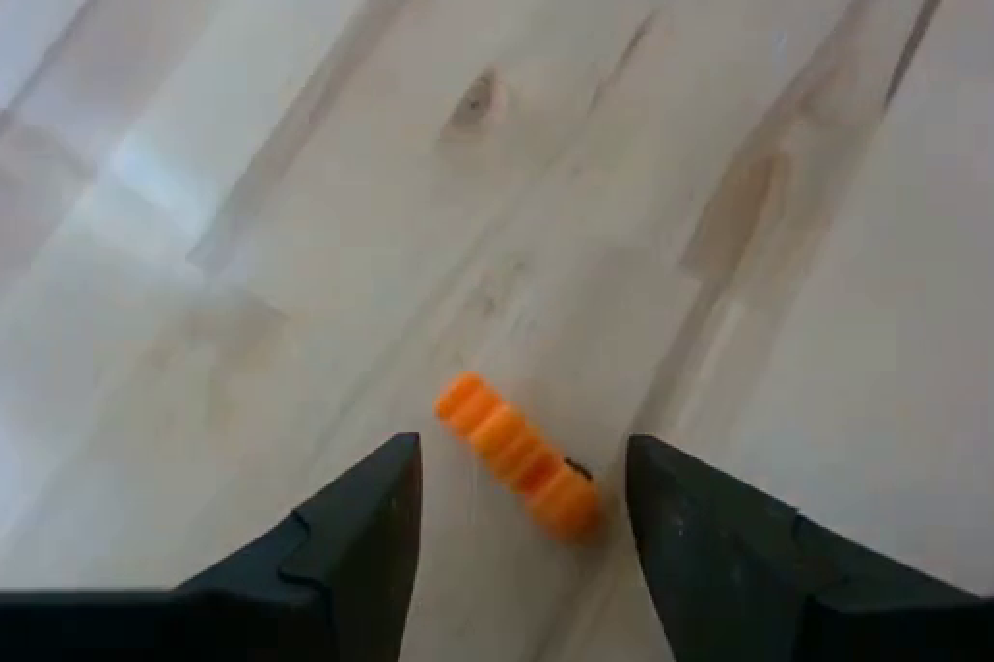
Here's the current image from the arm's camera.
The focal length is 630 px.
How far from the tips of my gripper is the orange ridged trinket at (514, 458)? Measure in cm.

0.4 cm

